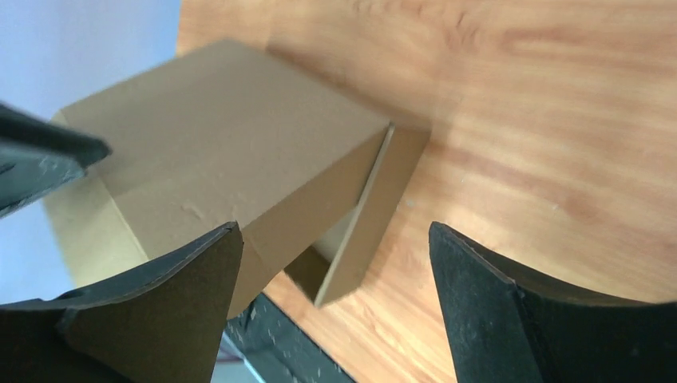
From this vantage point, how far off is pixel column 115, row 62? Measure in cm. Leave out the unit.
59
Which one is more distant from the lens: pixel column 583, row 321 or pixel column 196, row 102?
pixel column 196, row 102
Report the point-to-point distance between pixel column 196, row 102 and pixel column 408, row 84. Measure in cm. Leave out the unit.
19
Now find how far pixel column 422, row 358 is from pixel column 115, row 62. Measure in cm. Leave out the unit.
66
